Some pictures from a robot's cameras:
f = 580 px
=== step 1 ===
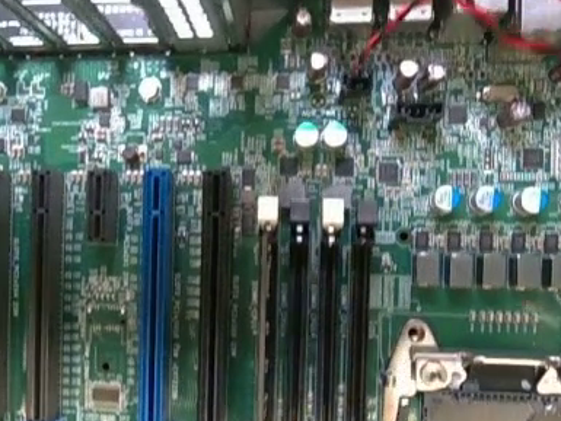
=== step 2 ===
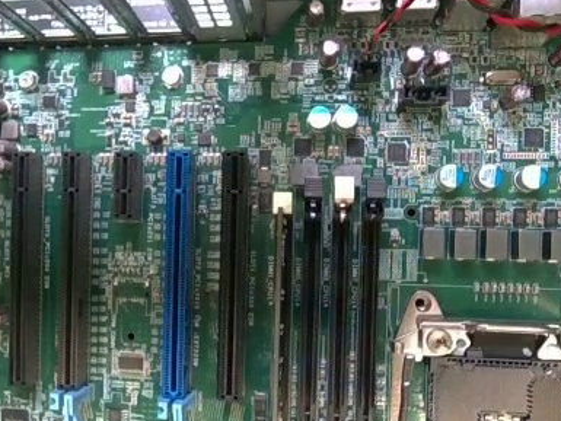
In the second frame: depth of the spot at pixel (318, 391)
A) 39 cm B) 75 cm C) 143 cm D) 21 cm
D)
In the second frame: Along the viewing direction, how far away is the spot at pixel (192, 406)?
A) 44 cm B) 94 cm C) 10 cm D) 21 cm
D)
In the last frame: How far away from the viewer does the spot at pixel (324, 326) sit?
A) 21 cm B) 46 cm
A)
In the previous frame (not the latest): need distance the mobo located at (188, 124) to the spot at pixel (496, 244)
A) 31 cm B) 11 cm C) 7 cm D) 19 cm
B)
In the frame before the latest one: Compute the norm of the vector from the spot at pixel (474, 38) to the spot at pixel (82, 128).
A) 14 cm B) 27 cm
A)
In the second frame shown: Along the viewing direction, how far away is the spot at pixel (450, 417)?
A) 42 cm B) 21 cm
B)
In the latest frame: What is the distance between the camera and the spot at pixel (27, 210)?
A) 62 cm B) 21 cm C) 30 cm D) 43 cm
B)
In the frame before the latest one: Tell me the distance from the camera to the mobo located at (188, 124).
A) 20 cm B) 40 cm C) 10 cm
A)
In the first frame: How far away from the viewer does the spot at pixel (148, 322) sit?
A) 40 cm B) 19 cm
B)
